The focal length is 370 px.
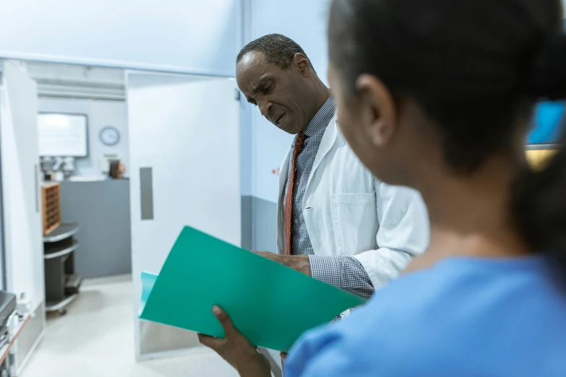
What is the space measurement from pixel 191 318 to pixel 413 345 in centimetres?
50

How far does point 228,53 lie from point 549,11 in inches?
102

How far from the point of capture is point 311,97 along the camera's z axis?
116 centimetres

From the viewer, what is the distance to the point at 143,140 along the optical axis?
98.2 inches

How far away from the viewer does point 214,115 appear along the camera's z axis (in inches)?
103

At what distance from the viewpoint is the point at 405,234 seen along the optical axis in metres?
0.82

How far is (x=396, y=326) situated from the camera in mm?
271

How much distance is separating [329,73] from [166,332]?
268 cm

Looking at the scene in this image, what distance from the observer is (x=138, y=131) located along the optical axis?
248 cm

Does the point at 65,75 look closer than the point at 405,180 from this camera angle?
No

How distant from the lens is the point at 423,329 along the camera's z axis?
0.26 meters

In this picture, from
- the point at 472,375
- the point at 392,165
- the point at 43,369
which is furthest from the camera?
the point at 43,369

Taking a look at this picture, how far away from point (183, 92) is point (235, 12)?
0.71 m

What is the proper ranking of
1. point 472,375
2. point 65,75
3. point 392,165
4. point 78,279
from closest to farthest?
point 472,375 → point 392,165 → point 78,279 → point 65,75

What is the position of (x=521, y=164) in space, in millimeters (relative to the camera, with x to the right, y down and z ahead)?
(208, -21, 323)

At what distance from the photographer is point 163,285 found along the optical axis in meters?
0.57

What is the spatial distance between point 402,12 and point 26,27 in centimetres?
262

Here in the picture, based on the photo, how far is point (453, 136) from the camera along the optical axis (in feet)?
1.05

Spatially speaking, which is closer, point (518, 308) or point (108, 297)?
point (518, 308)

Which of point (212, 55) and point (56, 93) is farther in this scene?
point (56, 93)

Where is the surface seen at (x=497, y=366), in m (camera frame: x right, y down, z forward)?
(0.15, 0.12, 0.25)

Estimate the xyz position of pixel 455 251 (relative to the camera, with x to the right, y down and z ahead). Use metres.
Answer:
(0.16, 0.06, 0.33)

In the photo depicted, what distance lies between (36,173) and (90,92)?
3.85 metres
